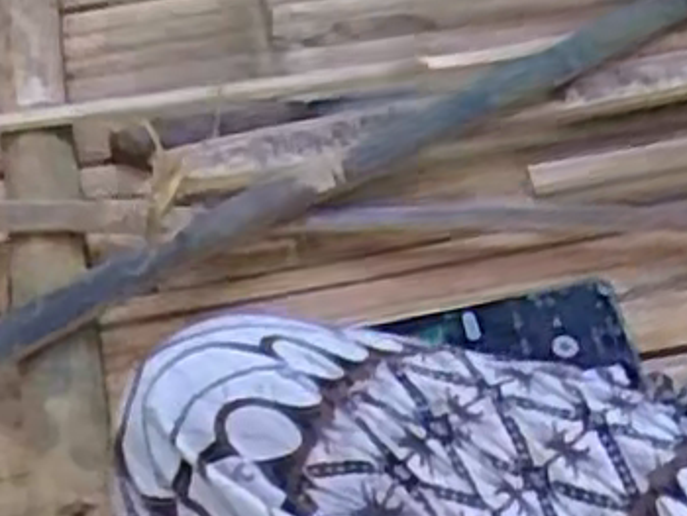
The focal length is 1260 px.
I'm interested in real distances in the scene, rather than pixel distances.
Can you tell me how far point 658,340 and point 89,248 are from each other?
334mm

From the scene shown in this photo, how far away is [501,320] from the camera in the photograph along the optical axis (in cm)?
70.0

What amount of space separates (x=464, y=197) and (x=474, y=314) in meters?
0.08

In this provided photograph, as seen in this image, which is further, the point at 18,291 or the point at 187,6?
the point at 187,6

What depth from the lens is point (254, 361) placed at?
49.6 centimetres

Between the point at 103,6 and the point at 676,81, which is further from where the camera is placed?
the point at 103,6

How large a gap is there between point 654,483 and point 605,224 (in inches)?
10.55

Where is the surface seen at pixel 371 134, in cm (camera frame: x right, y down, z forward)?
(1.7, -7.4, 75.7)

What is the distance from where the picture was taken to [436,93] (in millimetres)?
776

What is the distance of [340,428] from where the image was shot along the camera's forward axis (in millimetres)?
482

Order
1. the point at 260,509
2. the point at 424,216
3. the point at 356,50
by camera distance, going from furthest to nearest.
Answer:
the point at 356,50 > the point at 424,216 > the point at 260,509

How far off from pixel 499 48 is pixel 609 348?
0.22 meters

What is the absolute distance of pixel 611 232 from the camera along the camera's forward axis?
2.400 ft

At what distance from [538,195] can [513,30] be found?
0.14 metres

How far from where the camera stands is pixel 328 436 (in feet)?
1.58

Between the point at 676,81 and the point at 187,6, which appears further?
the point at 187,6

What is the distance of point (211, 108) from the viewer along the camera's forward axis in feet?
2.59

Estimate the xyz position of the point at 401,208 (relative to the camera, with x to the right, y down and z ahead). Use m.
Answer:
(0.034, -0.029, 0.740)

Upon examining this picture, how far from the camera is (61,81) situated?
84.1 centimetres

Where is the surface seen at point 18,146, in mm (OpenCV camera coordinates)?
(-202, -70, 801)

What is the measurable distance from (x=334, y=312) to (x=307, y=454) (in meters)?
0.25

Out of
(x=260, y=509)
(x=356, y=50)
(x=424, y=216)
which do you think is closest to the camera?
(x=260, y=509)

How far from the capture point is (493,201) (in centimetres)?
73.7
